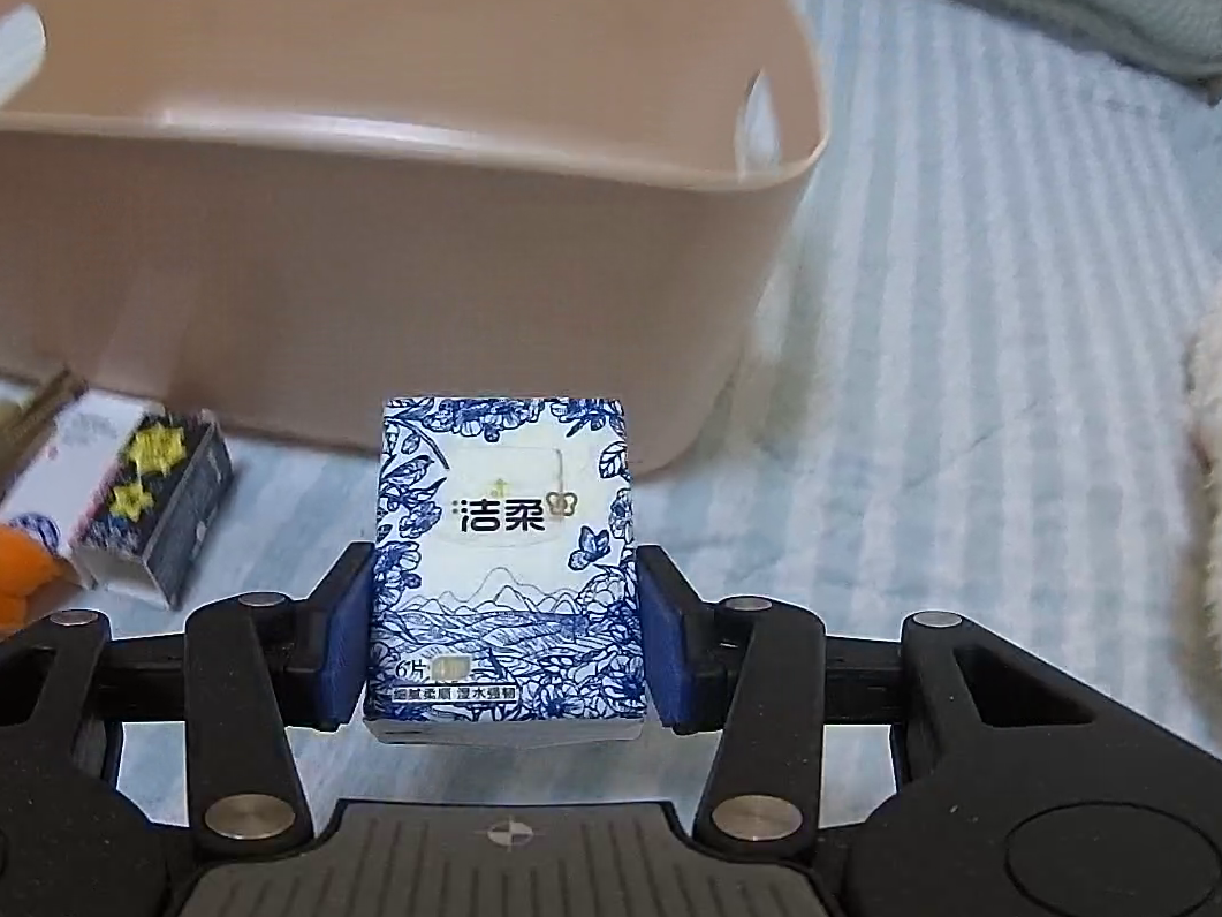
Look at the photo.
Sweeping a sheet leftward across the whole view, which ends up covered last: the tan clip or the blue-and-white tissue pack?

the tan clip

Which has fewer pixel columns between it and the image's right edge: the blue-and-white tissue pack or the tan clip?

the blue-and-white tissue pack

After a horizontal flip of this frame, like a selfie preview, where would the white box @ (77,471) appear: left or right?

right

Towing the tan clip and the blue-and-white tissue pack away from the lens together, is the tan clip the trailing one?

no

